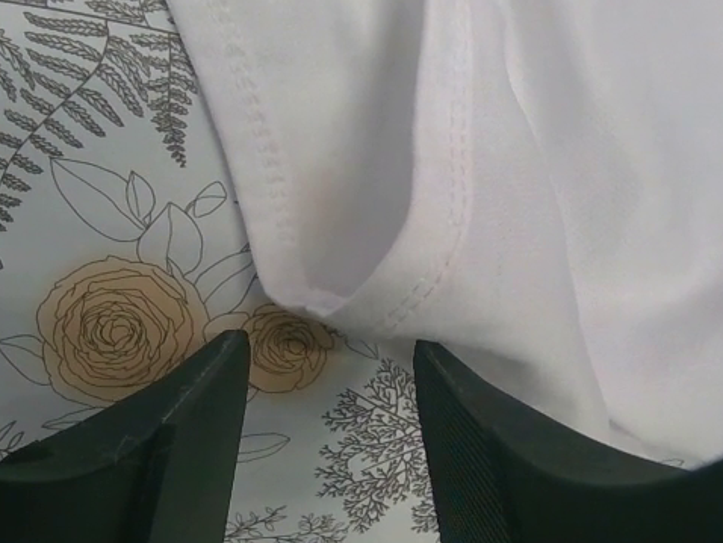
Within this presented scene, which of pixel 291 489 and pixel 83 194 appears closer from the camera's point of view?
pixel 83 194

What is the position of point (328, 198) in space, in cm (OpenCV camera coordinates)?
(-0.8, -1.8, 14.7)

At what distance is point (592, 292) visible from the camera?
173 mm

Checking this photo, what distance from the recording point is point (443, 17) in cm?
13.2

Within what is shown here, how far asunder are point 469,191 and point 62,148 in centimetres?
9.1

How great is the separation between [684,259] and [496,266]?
0.252 feet

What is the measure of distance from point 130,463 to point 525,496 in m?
0.04

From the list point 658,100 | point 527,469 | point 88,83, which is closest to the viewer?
point 527,469

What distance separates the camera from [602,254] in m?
0.17

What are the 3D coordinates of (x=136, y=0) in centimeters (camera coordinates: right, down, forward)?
(-4.8, -5.8, 12.5)

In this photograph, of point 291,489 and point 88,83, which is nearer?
point 88,83

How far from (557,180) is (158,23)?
0.11m

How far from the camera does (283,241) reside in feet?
0.48

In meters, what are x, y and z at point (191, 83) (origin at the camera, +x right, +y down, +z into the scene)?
(-0.039, -0.043, 0.133)

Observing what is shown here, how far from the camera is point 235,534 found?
6.71 inches

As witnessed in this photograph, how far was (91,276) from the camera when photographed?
138 millimetres

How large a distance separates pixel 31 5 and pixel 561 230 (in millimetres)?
135

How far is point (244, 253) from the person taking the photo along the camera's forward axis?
14.8 centimetres

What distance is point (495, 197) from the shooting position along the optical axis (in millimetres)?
139

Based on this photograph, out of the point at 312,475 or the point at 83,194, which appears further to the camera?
the point at 312,475

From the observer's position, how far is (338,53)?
0.14 m

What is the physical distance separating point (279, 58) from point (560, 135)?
77 millimetres

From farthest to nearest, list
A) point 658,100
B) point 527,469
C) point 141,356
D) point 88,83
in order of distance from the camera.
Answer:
1. point 658,100
2. point 141,356
3. point 88,83
4. point 527,469
